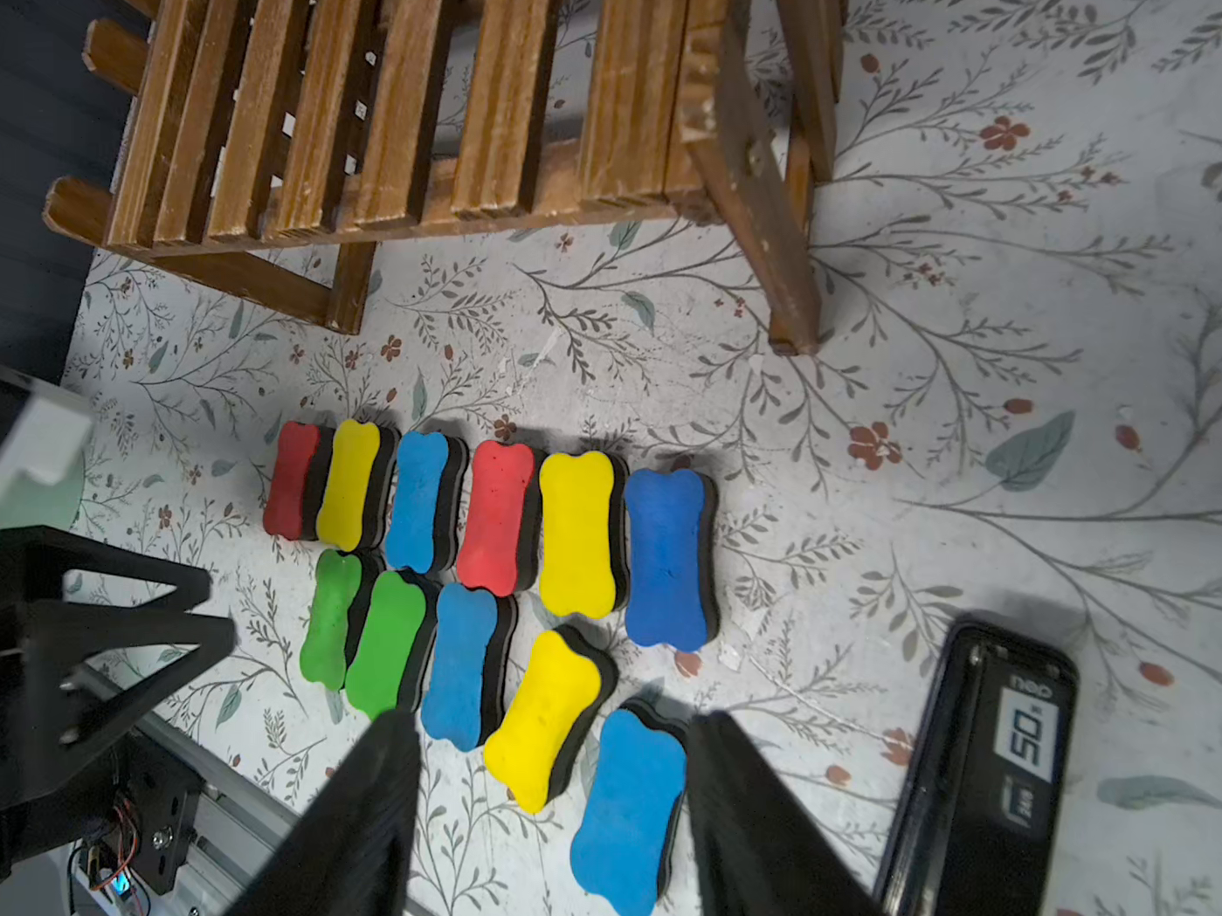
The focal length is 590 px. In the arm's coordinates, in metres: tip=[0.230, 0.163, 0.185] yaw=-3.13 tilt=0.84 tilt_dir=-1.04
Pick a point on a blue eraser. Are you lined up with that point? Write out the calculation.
Blue eraser: at (668, 498)
Going straight down, the gripper lands at: (769, 632)
Error right in the image ~ -0.034 m
Error up in the image ~ 0.052 m
Image right, in the arm's axes = (cos(yaw), sin(yaw)) = (cos(-3.13), sin(-3.13)) = (-1.000, -0.012)
Image up, in the arm's axes = (-sin(yaw), cos(yaw)) = (0.012, -1.000)
Move = error right * image right + error up * image up = -0.034 * (-1.000, -0.012) + 0.052 * (0.012, -1.000) = (0.035, -0.052) m
Goal = tip + move = (0.230, 0.163) + (0.035, -0.052) = (0.265, 0.111) m
Distance to move = sqrt(0.035**2 + (-0.052)**2) = 0.063 m
Lined up (within 0.02 m)? 0.063 >= 0.02, so no
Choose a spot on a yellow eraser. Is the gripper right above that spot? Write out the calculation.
Yellow eraser: at (581, 479)
Going straight down, the gripper lands at: (769, 632)
Error right in the image ~ -0.078 m
Error up in the image ~ 0.062 m
Image right, in the arm's axes = (cos(yaw), sin(yaw)) = (cos(-3.13), sin(-3.13)) = (-1.000, -0.012)
Image up, in the arm's axes = (-sin(yaw), cos(yaw)) = (0.012, -1.000)
Move = error right * image right + error up * image up = -0.078 * (-1.000, -0.012) + 0.062 * (0.012, -1.000) = (0.079, -0.061) m
Goal = tip + move = (0.230, 0.163) + (0.079, -0.061) = (0.309, 0.102) m
Distance to move = sqrt(0.079**2 + (-0.061)**2) = 0.100 m
Lined up (within 0.02 m)? 0.100 >= 0.02, so no
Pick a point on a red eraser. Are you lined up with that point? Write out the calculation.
Red eraser: at (500, 538)
Going straight down, the gripper lands at: (769, 632)
Error right in the image ~ -0.124 m
Error up in the image ~ 0.037 m
Image right, in the arm's axes = (cos(yaw), sin(yaw)) = (cos(-3.13), sin(-3.13)) = (-1.000, -0.012)
Image up, in the arm's axes = (-sin(yaw), cos(yaw)) = (0.012, -1.000)
Move = error right * image right + error up * image up = -0.124 * (-1.000, -0.012) + 0.037 * (0.012, -1.000) = (0.124, -0.036) m
Goal = tip + move = (0.230, 0.163) + (0.124, -0.036) = (0.354, 0.127) m
Distance to move = sqrt(0.124**2 + (-0.036)**2) = 0.129 m
Lined up (within 0.02 m)? 0.129 >= 0.02, so no
